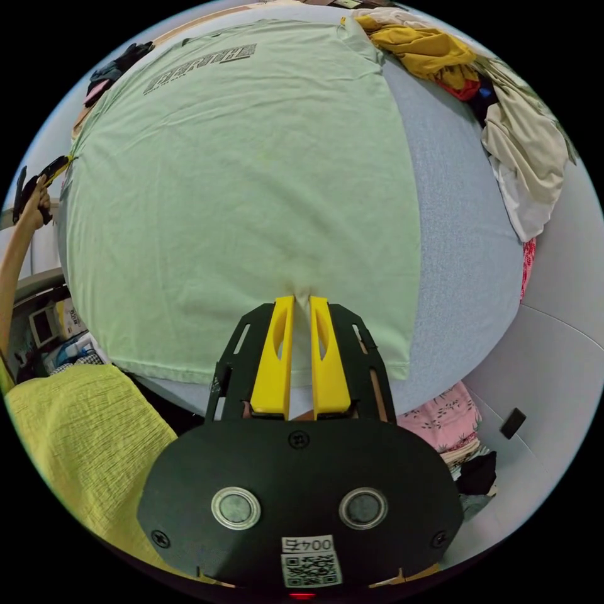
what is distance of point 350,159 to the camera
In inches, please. 7.1
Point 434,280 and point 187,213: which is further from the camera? point 434,280
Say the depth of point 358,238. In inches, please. 8.4
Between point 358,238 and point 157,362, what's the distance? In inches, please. 15.2
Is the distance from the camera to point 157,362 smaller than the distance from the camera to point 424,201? no
